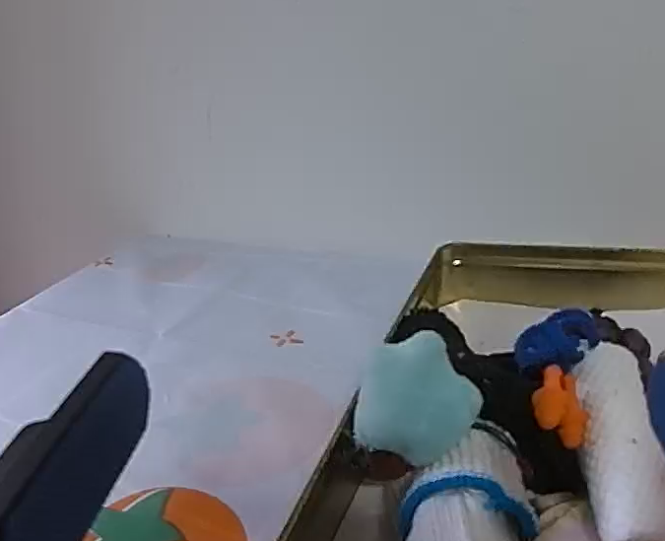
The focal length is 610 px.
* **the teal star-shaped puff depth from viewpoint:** 7.2 inches
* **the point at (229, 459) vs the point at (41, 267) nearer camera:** the point at (229, 459)
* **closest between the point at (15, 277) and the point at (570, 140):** the point at (570, 140)
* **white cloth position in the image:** (39, 328)
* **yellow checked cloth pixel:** not in frame
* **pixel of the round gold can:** no round gold can in this image
